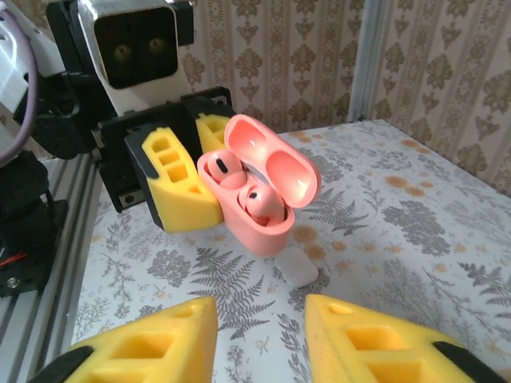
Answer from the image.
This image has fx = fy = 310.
Q1. Using a camera-centered coordinate system with x right, y down, z forward, where is the earbuds, in meters?
A1. (0.001, 0.005, 0.131)

